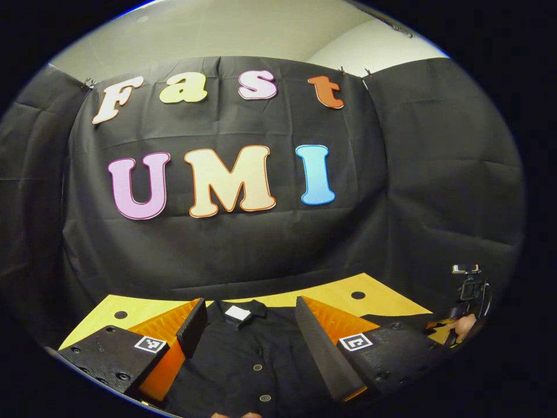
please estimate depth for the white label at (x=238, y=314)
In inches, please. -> 17.7 inches
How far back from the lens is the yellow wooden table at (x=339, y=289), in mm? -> 543 millimeters
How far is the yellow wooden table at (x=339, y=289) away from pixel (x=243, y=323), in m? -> 0.328 meters
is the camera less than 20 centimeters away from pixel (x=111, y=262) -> no
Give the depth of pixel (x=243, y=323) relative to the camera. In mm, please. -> 407 millimeters
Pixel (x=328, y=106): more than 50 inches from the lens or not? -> no
